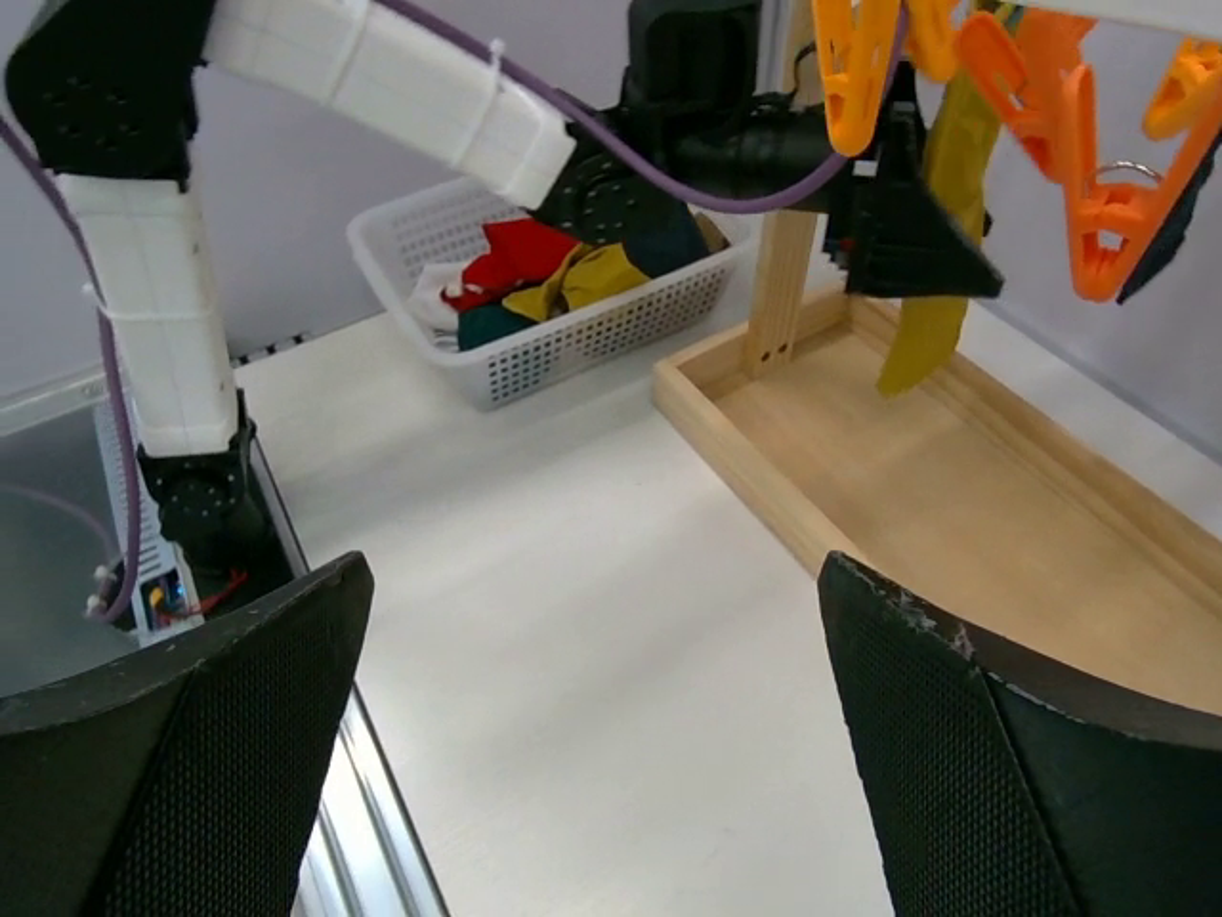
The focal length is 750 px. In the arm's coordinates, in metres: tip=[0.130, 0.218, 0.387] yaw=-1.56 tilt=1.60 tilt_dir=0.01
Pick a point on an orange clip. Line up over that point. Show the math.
Orange clip: pixel (854, 48)
Spot straight below the gripper: below the image
Offset right in the image ≈ 0.101 m
Offset up in the image ≈ 0.233 m
Image right, in the arm's axes = (cos(yaw), sin(yaw)) = (cos(-1.56), sin(-1.56)) = (0.011, -1.000)
Image up, in the arm's axes = (-sin(yaw), cos(yaw)) = (1.000, 0.011)
Move = offset right × image right + offset up × image up = 0.101 × (0.011, -1.000) + 0.233 × (1.000, 0.011) = (0.234, -0.098) m
Goal = tip + move = (0.130, 0.218) + (0.234, -0.098) = (0.364, 0.120) m
Length of the move = √(0.234² + (-0.098)²) = 0.254 m
Lined up to begin with (within 0.02 m)? 0.254 ≥ 0.02, so no
